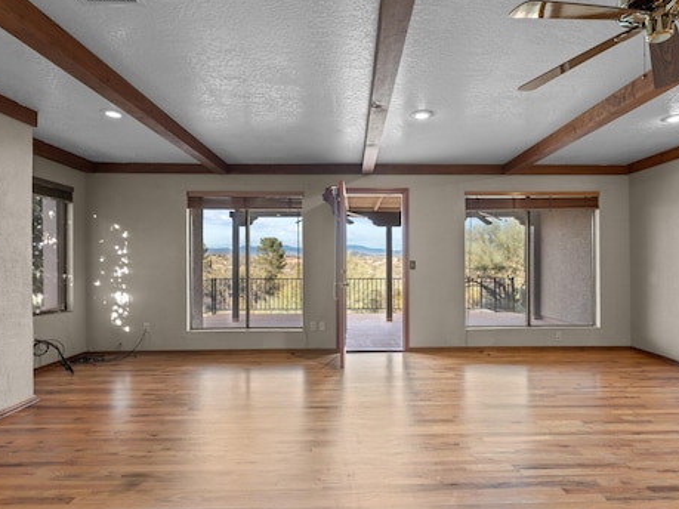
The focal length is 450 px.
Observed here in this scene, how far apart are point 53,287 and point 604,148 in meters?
6.50

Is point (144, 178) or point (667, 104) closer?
point (667, 104)

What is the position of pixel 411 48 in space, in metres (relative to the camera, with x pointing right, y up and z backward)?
(0.42, 1.19, -2.61)

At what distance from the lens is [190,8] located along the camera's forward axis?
7.38ft

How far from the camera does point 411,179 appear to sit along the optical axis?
5.89m

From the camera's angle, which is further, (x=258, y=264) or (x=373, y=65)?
(x=258, y=264)

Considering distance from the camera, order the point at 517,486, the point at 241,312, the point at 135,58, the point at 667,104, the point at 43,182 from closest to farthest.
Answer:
the point at 517,486, the point at 135,58, the point at 667,104, the point at 43,182, the point at 241,312

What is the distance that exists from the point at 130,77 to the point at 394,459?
3.00 metres

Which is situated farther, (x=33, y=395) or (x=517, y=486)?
(x=33, y=395)

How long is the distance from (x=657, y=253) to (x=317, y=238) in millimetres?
4169

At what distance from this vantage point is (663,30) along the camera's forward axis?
5.87 ft

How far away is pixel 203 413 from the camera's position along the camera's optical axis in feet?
11.7

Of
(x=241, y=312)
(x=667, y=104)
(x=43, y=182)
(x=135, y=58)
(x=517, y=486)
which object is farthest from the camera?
(x=241, y=312)

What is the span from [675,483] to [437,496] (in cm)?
130

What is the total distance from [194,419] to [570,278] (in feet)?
17.0

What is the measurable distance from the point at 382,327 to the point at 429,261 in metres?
2.94

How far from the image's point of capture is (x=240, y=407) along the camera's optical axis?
3.69 meters

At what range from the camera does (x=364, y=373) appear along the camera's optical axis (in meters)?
4.74

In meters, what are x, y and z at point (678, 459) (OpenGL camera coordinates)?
(2.02, -1.22, -2.60)

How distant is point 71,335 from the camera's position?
18.1 ft

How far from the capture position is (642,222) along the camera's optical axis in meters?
5.58

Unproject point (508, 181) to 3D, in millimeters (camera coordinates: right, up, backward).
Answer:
(2236, 965, -5903)

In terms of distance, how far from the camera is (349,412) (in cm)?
353
